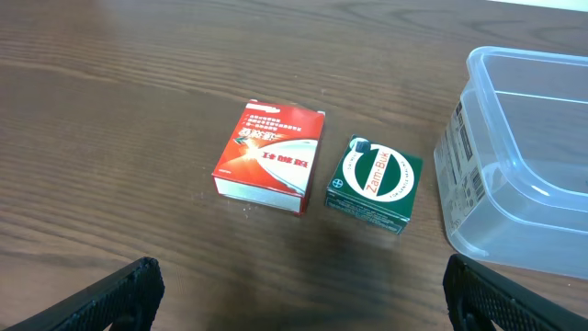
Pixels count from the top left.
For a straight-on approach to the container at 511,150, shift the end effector four inches to the right and zero inches up.
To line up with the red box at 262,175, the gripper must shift left.
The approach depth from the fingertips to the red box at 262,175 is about five inches.
